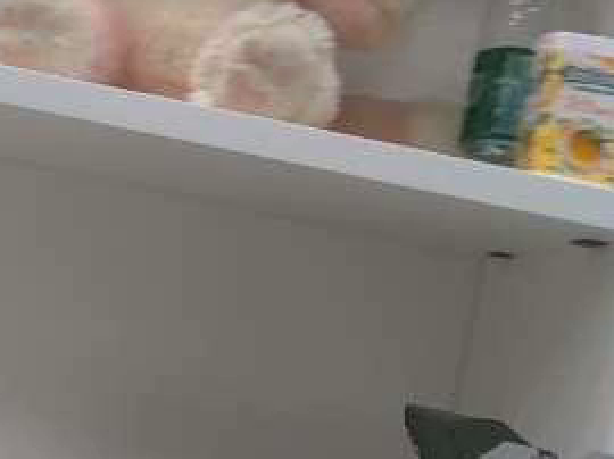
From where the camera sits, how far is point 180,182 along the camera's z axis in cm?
55.0

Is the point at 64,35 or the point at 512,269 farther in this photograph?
the point at 512,269

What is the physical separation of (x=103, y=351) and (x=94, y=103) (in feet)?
0.892

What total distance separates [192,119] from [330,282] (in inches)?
10.43

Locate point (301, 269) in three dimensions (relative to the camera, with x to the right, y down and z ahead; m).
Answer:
(-0.006, 0.028, 0.641)

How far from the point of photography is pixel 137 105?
0.400m

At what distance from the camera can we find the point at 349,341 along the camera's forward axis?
0.642m

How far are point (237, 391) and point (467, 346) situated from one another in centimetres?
16.3

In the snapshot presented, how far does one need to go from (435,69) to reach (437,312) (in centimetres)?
17.3

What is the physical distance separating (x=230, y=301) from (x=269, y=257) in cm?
4.1

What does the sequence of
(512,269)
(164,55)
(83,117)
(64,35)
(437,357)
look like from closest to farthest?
(83,117) < (64,35) < (164,55) < (512,269) < (437,357)

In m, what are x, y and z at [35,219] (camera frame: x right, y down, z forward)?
(-0.196, -0.007, 0.622)

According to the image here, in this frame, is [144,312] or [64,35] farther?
[144,312]

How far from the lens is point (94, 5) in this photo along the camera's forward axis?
45.8 centimetres

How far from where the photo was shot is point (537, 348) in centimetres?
52.0

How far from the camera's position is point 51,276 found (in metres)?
0.621

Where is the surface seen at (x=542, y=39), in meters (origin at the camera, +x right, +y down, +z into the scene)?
(0.117, -0.097, 0.476)

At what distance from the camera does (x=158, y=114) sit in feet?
1.315

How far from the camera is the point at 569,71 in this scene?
45.9 centimetres

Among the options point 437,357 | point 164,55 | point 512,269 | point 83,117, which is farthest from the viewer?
point 437,357

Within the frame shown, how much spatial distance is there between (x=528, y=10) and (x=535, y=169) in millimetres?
120

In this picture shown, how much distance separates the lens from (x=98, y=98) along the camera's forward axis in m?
0.397

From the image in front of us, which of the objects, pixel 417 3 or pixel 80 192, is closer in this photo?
pixel 417 3
